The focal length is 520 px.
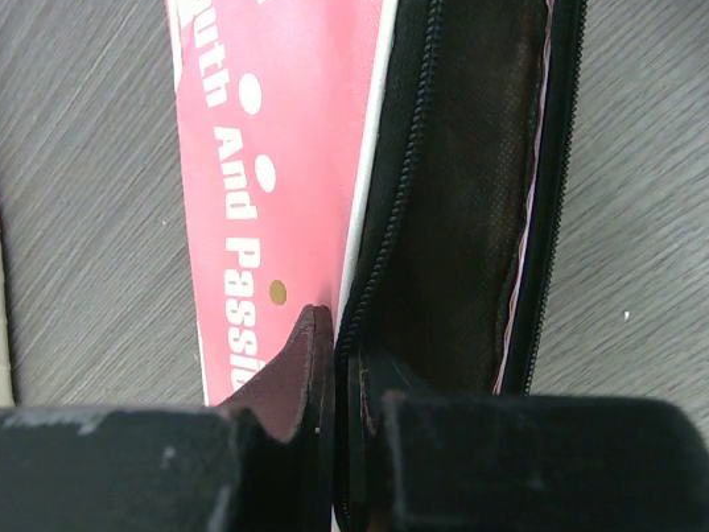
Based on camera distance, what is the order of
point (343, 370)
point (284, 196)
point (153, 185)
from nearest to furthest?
point (343, 370) < point (284, 196) < point (153, 185)

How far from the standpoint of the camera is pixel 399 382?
0.306 feet

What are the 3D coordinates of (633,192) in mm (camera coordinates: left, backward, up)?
(-89, -164, 23)

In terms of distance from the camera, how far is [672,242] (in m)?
0.161

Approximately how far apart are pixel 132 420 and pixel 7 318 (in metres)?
0.300

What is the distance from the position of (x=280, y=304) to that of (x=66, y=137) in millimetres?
161

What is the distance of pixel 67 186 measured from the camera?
25.2 cm

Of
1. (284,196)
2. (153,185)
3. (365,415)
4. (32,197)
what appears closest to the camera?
(365,415)

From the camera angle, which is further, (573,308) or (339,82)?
(573,308)

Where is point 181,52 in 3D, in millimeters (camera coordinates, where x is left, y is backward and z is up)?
(64, -191, 80)

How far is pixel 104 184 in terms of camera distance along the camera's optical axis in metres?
0.244

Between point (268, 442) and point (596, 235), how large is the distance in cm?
15.5

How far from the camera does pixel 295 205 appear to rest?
15.7 centimetres

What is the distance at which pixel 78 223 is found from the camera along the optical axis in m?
0.252

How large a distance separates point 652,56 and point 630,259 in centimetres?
6.3

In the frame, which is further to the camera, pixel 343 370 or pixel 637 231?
pixel 637 231

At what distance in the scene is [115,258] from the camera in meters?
0.245

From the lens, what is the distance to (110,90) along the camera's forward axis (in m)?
0.237

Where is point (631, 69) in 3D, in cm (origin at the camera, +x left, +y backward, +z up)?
(-8.7, -16.1, 6.1)

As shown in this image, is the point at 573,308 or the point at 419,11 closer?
the point at 419,11

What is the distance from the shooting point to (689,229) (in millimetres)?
159

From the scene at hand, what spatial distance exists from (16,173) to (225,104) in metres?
0.160

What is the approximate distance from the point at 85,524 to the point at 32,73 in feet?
0.949
